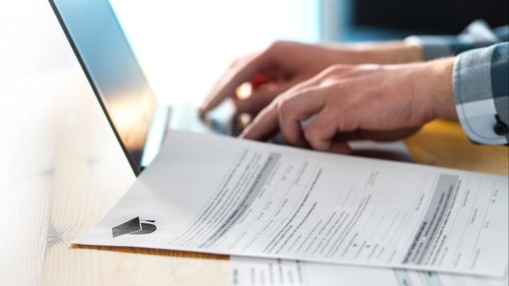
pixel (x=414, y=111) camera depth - 68 centimeters
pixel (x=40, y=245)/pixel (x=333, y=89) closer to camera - pixel (x=40, y=245)
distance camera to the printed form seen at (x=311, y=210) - 59 centimeters
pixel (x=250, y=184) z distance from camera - 62 centimeters
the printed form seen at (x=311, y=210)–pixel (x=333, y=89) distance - 13 centimeters
